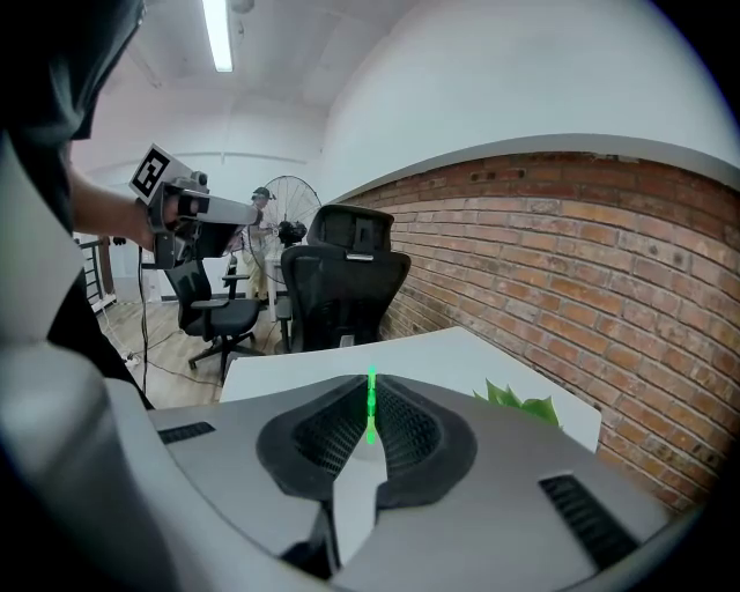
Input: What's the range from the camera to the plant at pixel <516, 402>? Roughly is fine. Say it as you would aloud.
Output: One hundred sixty-seven millimetres.
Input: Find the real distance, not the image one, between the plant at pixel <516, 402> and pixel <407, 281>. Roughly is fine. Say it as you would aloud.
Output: Eight hundred fifty-one millimetres.
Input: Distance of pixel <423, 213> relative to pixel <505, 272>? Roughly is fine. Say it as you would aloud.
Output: Five hundred sixteen millimetres.
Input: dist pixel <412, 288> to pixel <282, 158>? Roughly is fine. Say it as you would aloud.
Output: Two thousand seven hundred sixty-four millimetres.
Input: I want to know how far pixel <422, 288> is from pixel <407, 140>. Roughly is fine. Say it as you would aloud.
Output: Seven hundred seventy-nine millimetres.
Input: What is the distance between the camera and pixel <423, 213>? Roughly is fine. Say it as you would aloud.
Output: Eight hundred fifty-four millimetres.
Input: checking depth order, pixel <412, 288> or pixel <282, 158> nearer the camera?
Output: Pixel <412, 288>.
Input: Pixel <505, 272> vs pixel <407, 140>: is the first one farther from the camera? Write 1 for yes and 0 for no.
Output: 0
